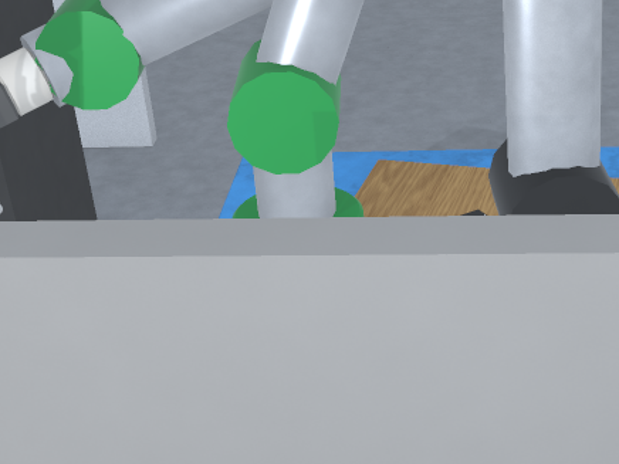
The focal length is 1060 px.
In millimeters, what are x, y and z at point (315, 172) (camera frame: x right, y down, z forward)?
(7, -60, 1075)

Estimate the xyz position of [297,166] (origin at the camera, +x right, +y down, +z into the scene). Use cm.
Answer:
(-1.2, -6.4, 104.4)

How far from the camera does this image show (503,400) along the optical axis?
11.21 inches

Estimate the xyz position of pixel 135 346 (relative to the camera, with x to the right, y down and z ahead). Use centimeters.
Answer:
(-4.7, 3.1, 29.0)

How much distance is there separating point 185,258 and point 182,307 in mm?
15

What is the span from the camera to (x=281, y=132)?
1.027m

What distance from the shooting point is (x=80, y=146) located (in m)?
2.257

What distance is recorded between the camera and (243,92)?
1.009 m

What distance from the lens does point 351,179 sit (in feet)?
4.176

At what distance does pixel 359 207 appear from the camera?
113.3 cm

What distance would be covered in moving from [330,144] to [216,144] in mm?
1910

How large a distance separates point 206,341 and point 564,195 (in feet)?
1.897

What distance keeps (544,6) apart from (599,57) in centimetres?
7.0

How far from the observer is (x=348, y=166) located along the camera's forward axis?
1.304 metres

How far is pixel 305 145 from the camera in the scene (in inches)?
40.64

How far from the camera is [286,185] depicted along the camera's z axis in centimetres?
107.4
